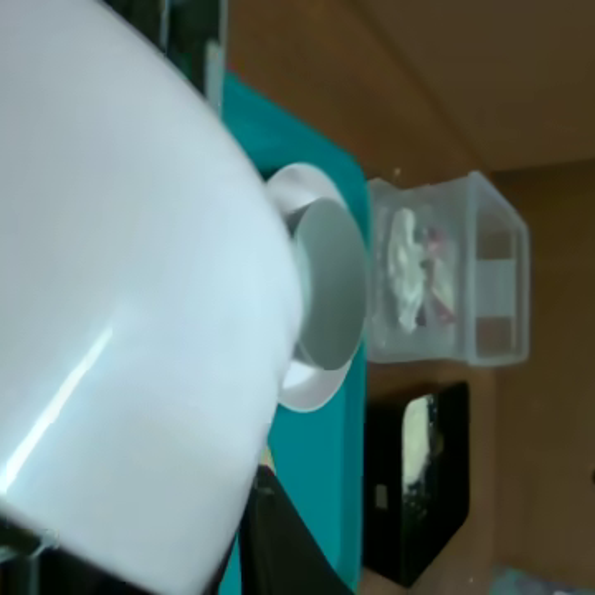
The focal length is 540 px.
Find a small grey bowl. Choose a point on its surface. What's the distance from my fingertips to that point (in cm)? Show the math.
Where the fingertips would meet: at (214, 489), depth ≈ 9.5 cm
Small grey bowl: at (326, 237), depth ≈ 39.8 cm
Forward = object depth - fingertip depth = 39.8 - 9.5 = 30.3 cm
Right of the fingertips ≈ 8.0 cm
Down from the fingertips ≈ -8.0 cm
Total distance = √(forward² + right² + down²) = √(30.3² + 8.0² + (-8.0)²) = 32.3 cm
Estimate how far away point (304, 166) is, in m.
0.400
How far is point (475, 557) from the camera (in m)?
0.915
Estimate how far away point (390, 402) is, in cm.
60.2
